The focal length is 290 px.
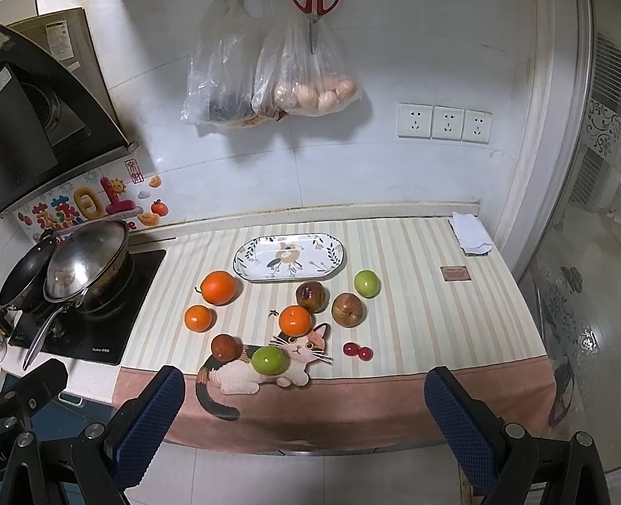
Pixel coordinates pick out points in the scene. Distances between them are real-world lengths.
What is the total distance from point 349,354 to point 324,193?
452 mm

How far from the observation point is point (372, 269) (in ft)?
2.259

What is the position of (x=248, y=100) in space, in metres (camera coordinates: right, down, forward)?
(-0.124, -0.316, 0.529)

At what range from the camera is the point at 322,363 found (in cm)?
52.3

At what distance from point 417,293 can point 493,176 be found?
459mm

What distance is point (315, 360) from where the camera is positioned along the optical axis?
20.78 inches

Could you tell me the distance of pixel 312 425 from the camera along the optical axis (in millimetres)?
444

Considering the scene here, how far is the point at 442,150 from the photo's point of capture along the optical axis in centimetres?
68.7

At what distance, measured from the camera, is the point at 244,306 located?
644 mm

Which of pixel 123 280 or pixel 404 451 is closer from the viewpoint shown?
pixel 123 280

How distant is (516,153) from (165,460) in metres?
1.825

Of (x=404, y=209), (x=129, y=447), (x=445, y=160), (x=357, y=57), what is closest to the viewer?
(x=129, y=447)

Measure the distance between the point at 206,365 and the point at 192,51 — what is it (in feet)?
2.094

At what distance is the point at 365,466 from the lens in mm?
934

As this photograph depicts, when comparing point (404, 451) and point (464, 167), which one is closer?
point (464, 167)

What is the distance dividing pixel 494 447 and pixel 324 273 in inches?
24.27

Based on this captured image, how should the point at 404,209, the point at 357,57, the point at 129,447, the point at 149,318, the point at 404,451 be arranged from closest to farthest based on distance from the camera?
the point at 129,447, the point at 357,57, the point at 149,318, the point at 404,209, the point at 404,451

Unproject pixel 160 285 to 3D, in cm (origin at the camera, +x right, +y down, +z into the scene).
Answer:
(-41.7, 8.2, 72.7)

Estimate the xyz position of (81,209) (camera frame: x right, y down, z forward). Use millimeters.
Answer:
(-813, -182, 789)

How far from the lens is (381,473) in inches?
35.43

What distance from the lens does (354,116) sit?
641 millimetres

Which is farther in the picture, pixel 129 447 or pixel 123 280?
pixel 123 280

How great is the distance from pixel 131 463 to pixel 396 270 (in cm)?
67.5
